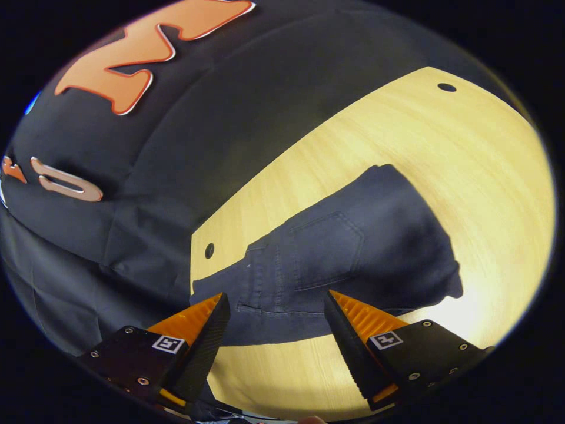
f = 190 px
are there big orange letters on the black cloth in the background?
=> yes, there are
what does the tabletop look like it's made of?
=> it looks like light-coloured wood.
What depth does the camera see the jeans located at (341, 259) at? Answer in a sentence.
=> The jeans located at (341, 259) appears at a camera distance of 230 mm.
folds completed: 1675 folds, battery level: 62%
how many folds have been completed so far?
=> 1675 folds
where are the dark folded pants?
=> they're lying on the table, in front of the two gripper fingers.
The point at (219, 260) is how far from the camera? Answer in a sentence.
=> The depth of the point at (219, 260) is 458 mm.
